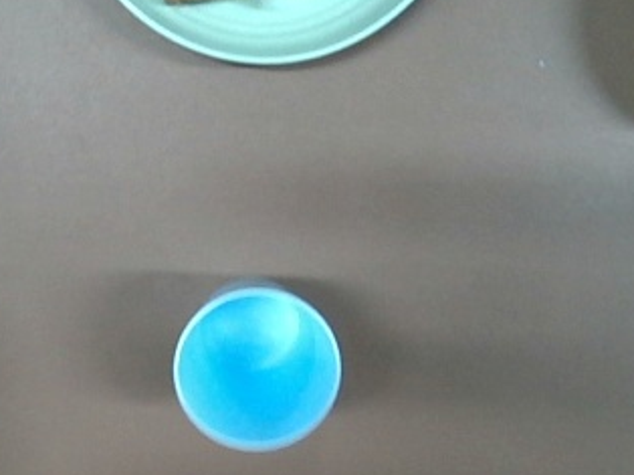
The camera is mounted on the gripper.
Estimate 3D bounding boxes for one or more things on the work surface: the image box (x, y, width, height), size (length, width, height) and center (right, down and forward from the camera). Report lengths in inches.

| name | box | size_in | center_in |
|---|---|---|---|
| blue cup | [174, 283, 167, 170] | [3.0, 2.8, 3.0] | [-1.3, 2.5, 15.8] |

